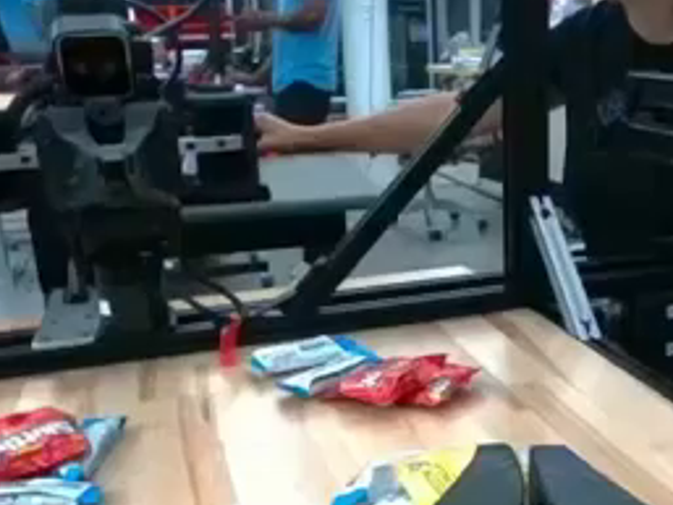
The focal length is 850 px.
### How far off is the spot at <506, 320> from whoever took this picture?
30.5 inches.

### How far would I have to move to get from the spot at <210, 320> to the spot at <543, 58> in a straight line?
14.8 inches.

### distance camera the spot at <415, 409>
23.5 inches.

